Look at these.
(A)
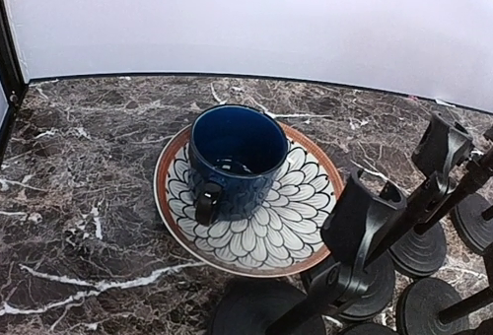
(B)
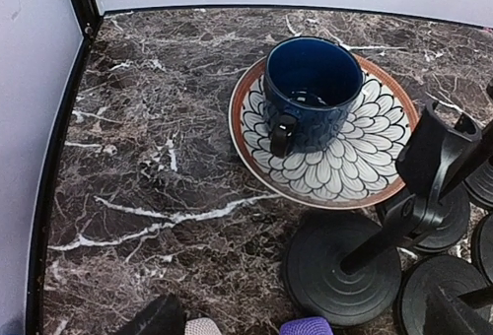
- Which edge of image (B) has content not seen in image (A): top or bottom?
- bottom
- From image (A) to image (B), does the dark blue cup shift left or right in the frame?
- right
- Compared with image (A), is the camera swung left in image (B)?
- yes
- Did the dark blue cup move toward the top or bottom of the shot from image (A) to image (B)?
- top
